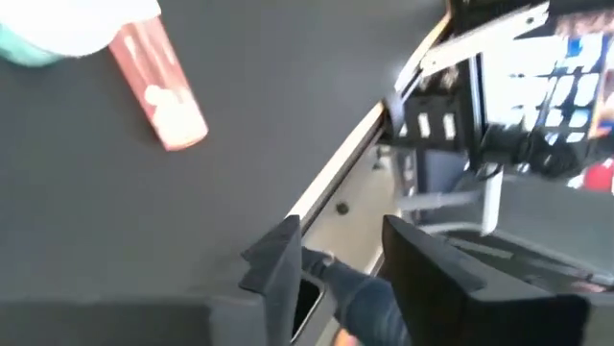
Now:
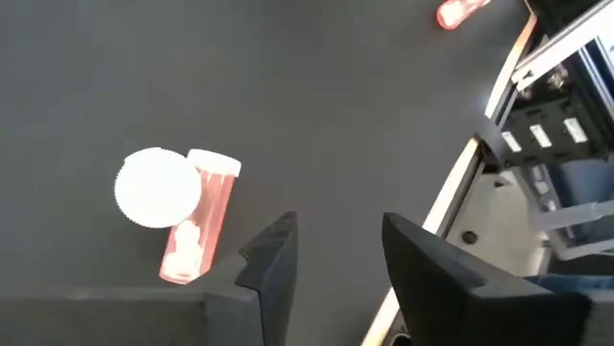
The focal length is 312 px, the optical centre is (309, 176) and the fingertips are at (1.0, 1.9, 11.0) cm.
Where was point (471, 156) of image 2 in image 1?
[373, 121]
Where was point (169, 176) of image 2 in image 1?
out of view
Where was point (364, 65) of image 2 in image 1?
out of view
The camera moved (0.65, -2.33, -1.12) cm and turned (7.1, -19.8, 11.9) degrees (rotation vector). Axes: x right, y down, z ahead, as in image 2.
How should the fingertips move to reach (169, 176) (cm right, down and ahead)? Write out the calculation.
Match in image 1: out of view, so can't triangulate
Estimated depth ≈ 10.0 cm
Right of the camera = (x − centre x) × depth ÷ focal length = (169 − 309) × 10.0 ÷ 312 = -4.5 cm
Down from the camera = (y − centre y) × depth ÷ focal length = (176 − 176) × 10.0 ÷ 312 = 0.0 cm
From the fingertips = (right, down, depth) − fingertips = (-4.5, 0.0, 10.0) − (1.0, 1.9, 11.0) = (-5.5, -1.9, -1.0) cm
Between the fingers? no
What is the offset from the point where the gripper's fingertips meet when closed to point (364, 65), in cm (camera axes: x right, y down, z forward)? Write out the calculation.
Match in image 1: out of view, so can't triangulate
Estimated depth ≈ 23.3 cm
Right of the camera = (x − centre x) × depth ÷ focal length = (364 − 309) × 23.3 ÷ 312 = 4.1 cm
Down from the camera = (y − centre y) × depth ÷ focal length = (65 − 176) × 23.3 ÷ 312 = -8.3 cm
From the fingertips = (right, down, depth) − fingertips = (4.1, -8.3, 23.3) − (1.0, 1.9, 11.0) = (3.1, -10.2, 12.3) cm
Between the fingers? no
